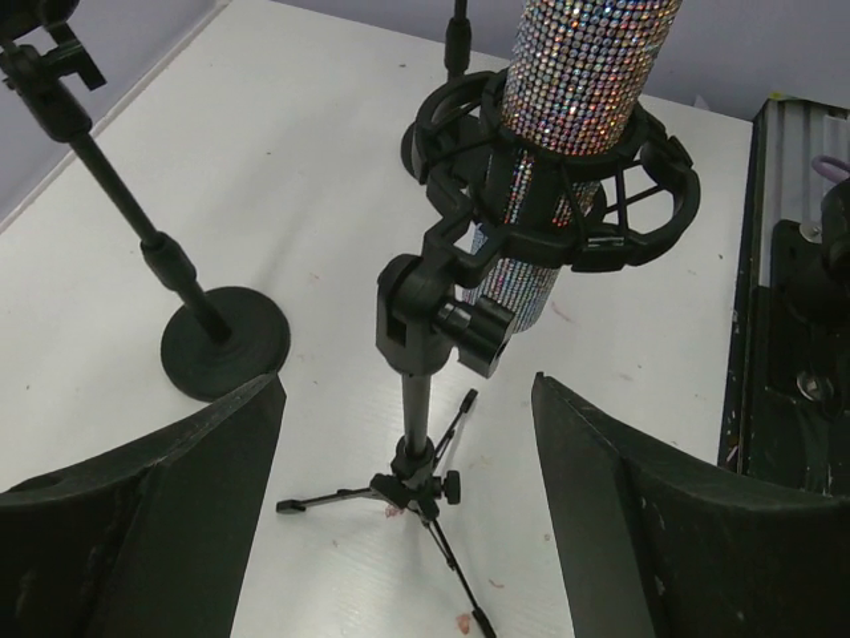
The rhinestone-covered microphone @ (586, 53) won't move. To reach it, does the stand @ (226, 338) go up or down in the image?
up
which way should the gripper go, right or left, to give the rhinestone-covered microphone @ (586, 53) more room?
left
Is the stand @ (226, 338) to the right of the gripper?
no
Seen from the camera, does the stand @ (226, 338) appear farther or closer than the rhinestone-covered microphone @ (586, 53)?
farther
